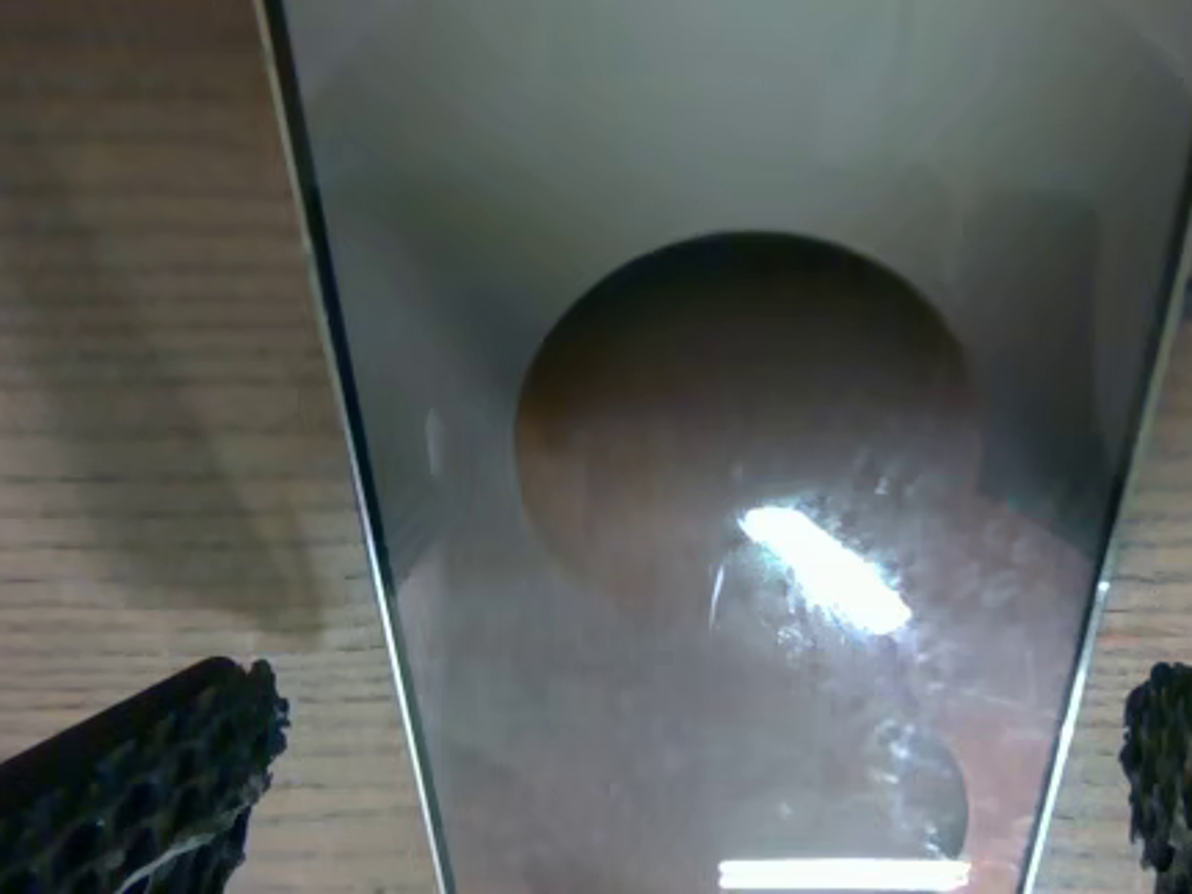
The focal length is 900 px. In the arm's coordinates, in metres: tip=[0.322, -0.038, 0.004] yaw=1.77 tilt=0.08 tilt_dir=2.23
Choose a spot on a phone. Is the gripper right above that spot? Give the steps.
Phone: pixel (757, 161)
Where the gripper would land: (692, 671)
Gap right in the image ≈ 0.005 m
Gap up in the image ≈ 0.057 m
Image right, in the arm's axes = (cos(yaw), sin(yaw)) = (cos(1.77), sin(1.77)) = (-0.198, 0.980)
Image up, in the arm's axes = (-sin(yaw), cos(yaw)) = (-0.980, -0.198)
Move = gap right · image right + gap up · image up = 0.005 · (-0.198, 0.980) + 0.057 · (-0.980, -0.198) = (-0.057, -0.006) m
New position = tip + move = (0.322, -0.038) + (-0.057, -0.006) = (0.265, -0.044) m
Distance to move = √((-0.057)² + (-0.006)²) = 0.057 m
Lined up (within 0.02 m)? 0.057 ≥ 0.02, so no
